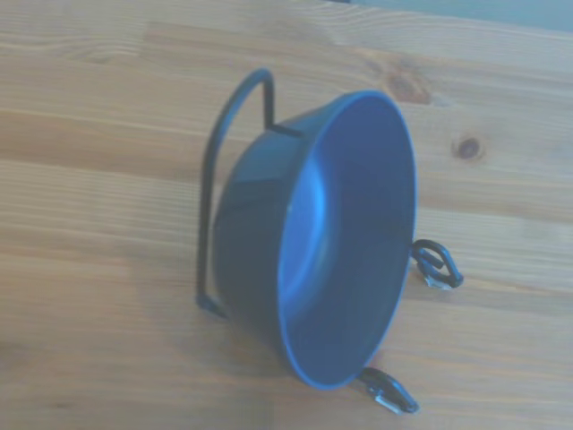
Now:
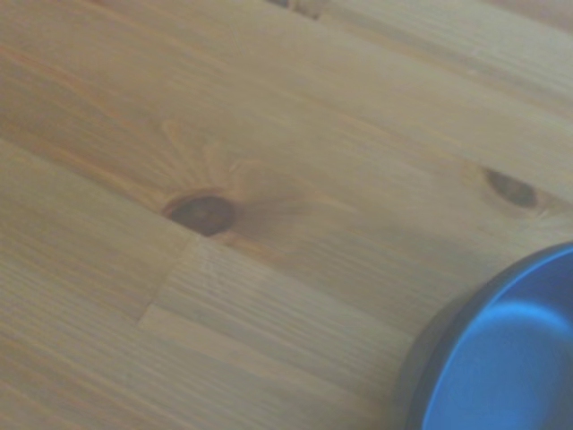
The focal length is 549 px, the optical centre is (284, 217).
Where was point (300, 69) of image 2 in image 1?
out of view
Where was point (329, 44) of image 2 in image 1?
out of view
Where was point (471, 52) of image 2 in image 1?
out of view
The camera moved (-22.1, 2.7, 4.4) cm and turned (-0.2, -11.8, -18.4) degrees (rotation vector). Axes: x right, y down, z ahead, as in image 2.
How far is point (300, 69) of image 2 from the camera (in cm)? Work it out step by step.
Match in image 1: out of view, so can't triangulate
Estimated depth ≈ 28.3 cm
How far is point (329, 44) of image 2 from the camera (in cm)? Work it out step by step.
Match in image 1: out of view, so can't triangulate
Estimated depth ≈ 29.2 cm
